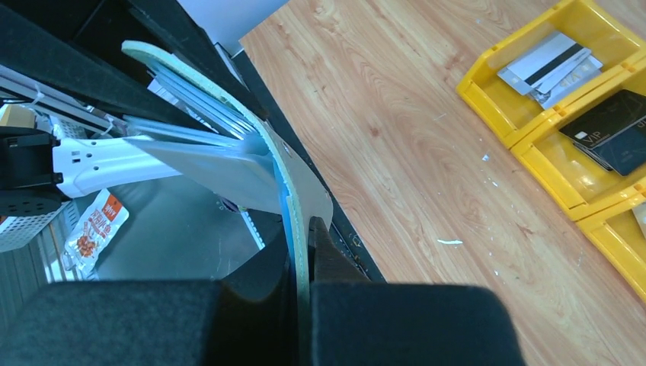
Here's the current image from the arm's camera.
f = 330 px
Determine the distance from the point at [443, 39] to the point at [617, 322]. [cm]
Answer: 46.2 cm.
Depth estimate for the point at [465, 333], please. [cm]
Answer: 3.0 cm.
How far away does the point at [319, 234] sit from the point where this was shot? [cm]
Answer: 11.7 cm.
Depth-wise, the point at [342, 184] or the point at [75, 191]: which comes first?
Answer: The point at [75, 191].
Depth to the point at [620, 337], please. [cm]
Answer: 39.5 cm.
